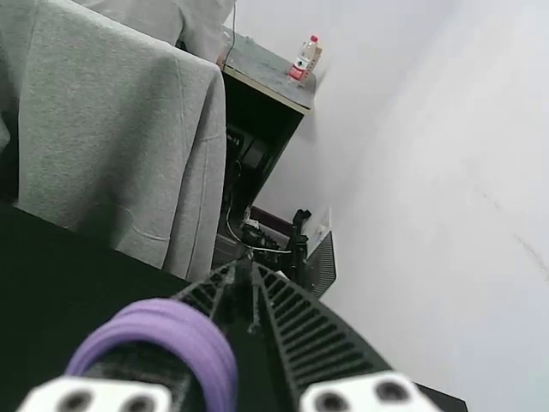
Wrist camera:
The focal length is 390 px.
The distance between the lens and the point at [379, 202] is 124.2 centimetres.
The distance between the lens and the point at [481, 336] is 66.3 centimetres.
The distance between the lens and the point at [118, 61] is 58.1 centimetres.
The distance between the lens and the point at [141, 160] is 68.5 centimetres.
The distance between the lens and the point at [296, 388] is 8.3 centimetres.
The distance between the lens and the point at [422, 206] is 100.1 centimetres.
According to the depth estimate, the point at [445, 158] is 99.5 centimetres from the camera.
